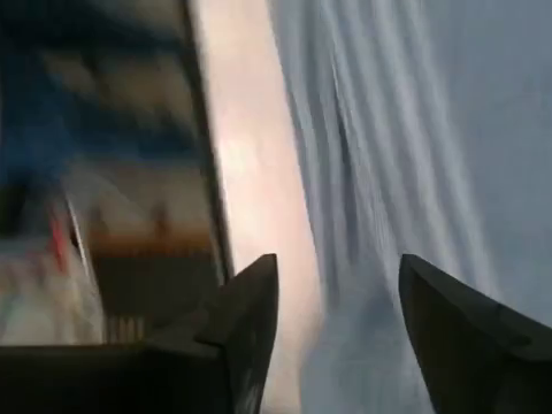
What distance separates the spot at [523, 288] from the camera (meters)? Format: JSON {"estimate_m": 0.210}
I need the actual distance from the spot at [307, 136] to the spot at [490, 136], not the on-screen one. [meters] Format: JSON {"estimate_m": 0.115}
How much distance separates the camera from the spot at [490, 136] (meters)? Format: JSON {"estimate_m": 0.202}
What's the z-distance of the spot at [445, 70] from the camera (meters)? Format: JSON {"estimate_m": 0.207}
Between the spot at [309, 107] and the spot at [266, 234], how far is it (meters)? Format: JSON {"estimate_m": 0.102}
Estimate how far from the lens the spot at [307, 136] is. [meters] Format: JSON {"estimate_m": 0.259}
